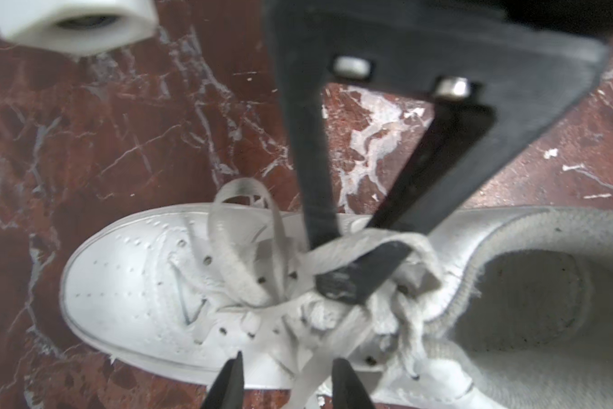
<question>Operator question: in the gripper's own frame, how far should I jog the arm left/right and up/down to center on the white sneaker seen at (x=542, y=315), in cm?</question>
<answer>The in-plane displacement from the gripper axis to the white sneaker seen at (x=542, y=315) amounts to 13.3 cm right and 3.2 cm down.</answer>
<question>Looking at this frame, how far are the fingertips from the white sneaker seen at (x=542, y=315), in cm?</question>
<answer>The fingertips are 14.7 cm from the white sneaker seen at (x=542, y=315).</answer>
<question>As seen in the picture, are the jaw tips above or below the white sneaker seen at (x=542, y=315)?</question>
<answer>The jaw tips appear below the white sneaker seen at (x=542, y=315) in the picture.</answer>
